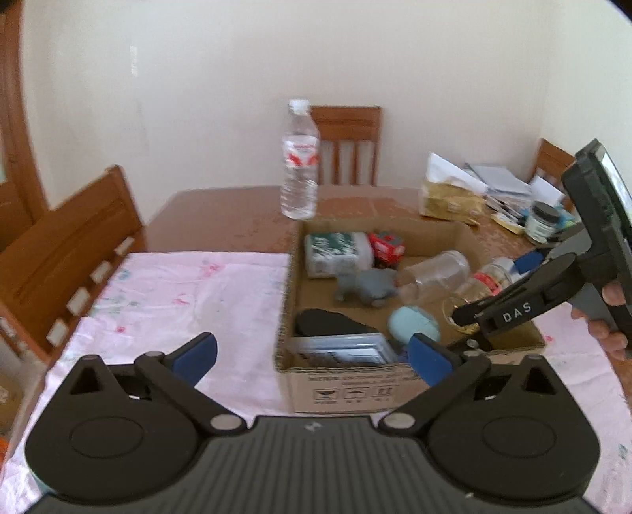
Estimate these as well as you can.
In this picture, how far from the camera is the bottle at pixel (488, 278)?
Roughly 24.7 cm
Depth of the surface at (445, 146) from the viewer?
Roughly 121.0 cm
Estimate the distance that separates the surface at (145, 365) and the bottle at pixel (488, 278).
Roughly 27.8 cm
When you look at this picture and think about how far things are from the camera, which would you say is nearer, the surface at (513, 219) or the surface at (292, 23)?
The surface at (513, 219)
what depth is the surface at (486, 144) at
Roughly 118.8 cm
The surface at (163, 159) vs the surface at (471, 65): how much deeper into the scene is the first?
Roughly 26.6 cm
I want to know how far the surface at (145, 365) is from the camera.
Roughly 8.1 cm
